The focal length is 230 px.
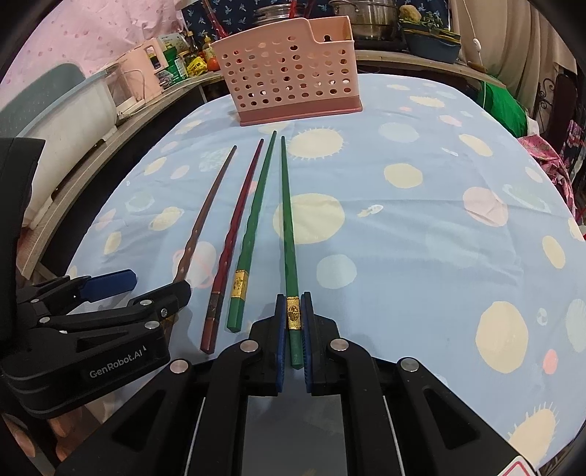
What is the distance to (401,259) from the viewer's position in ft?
0.432

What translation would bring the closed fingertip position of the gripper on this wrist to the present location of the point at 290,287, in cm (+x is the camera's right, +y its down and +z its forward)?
(-0.3, -1.2, 0.4)

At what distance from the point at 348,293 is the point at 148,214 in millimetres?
230

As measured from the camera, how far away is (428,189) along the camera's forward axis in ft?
0.523

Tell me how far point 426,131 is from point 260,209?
0.214 m

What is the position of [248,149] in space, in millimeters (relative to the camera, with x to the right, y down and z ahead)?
(-55, -115, 251)

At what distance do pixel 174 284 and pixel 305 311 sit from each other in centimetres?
8.6

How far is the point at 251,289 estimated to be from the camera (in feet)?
0.465

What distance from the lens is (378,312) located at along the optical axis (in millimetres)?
117

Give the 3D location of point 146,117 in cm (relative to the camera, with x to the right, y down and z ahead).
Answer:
(-34.4, -29.8, 38.0)

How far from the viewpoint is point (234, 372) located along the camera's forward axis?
0.203 ft

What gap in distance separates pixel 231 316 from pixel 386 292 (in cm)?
9.2

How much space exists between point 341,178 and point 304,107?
159 millimetres

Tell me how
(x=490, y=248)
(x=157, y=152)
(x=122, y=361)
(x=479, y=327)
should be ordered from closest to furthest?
(x=122, y=361)
(x=479, y=327)
(x=490, y=248)
(x=157, y=152)

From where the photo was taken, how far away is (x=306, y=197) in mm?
180

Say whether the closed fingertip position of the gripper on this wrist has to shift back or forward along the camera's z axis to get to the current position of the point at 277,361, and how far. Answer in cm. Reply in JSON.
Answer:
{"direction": "back", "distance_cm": 5.7}

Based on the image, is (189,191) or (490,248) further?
(189,191)

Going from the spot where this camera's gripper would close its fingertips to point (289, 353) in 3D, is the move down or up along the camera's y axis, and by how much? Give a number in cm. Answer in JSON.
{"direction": "down", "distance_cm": 2.1}

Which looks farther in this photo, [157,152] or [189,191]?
[157,152]

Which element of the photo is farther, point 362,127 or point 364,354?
point 362,127

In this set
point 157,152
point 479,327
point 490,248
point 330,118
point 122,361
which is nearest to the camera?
point 122,361

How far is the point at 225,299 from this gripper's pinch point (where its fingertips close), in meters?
0.047

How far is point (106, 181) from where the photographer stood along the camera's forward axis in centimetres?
50.2

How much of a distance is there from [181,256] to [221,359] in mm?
129

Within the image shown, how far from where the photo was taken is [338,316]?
0.396 feet

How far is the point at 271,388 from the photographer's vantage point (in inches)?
2.49

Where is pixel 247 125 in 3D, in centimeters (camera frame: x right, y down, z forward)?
(-7.2, -18.4, 30.5)
